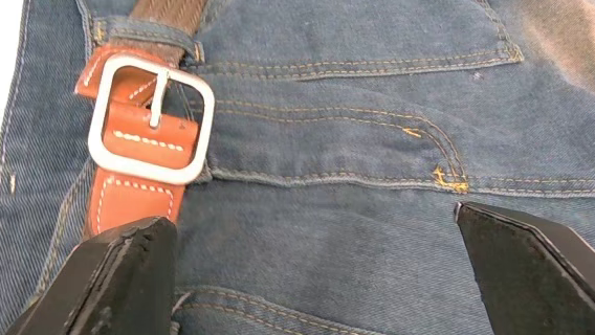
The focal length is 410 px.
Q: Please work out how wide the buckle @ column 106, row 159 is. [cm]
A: 3.8
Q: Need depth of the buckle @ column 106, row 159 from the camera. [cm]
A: 12.5
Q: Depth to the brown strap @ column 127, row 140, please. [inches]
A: 5.1
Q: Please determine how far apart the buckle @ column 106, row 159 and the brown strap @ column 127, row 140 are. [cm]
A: 0.9
